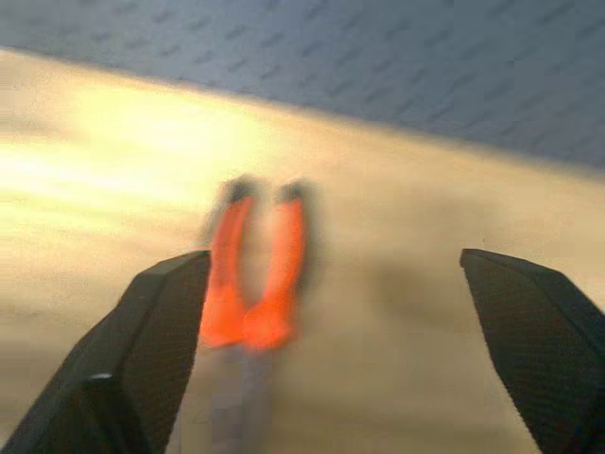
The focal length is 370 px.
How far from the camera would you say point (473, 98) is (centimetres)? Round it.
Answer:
23 centimetres
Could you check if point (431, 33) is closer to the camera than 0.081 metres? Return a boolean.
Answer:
False
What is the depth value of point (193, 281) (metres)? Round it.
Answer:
0.09 metres
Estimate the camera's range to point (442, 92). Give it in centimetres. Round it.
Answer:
23 centimetres
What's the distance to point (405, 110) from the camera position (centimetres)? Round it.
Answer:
25 centimetres
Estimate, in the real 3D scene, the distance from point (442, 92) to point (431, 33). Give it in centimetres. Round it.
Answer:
4 centimetres
